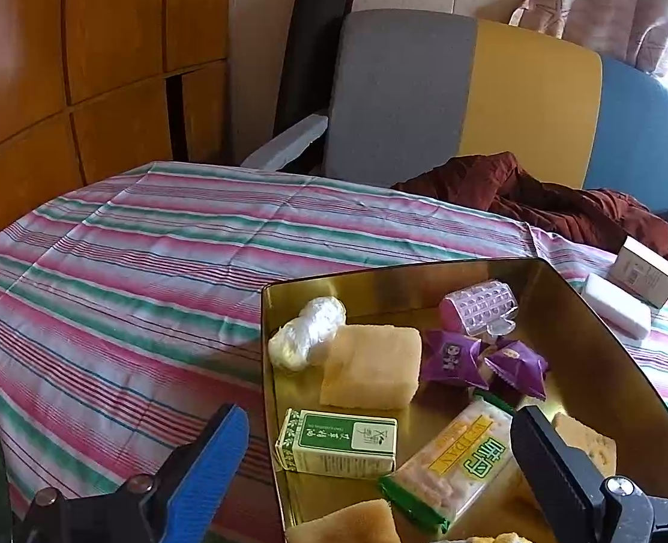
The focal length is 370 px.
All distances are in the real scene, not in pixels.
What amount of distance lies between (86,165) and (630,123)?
4.848ft

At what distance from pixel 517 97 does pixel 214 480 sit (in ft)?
3.496

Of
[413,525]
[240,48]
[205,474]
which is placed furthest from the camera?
[240,48]

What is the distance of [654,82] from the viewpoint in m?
0.685

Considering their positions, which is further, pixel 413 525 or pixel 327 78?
pixel 327 78

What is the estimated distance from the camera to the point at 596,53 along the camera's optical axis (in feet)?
2.419

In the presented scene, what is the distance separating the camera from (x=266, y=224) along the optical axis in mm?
479

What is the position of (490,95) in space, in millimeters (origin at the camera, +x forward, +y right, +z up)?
(864, 411, 495)

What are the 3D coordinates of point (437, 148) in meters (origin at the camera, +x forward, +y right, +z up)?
(0.966, 0.282, 0.351)

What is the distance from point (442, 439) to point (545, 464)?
150 mm

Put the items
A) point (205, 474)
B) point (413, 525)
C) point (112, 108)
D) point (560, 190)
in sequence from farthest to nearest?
point (112, 108)
point (560, 190)
point (413, 525)
point (205, 474)

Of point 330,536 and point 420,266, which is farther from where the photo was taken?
point 420,266

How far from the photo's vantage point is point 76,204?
22.33 inches

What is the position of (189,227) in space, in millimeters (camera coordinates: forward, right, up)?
(481, -200, 63)

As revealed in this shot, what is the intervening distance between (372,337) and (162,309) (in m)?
0.221

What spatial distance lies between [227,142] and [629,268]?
1400 mm

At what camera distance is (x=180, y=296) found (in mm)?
368

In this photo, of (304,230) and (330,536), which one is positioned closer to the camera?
(330,536)

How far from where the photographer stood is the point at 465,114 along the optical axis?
0.904 m

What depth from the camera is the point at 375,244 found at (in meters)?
0.444

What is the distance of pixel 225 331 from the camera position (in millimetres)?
329

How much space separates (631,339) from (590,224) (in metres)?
0.313

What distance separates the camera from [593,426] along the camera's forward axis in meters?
0.230
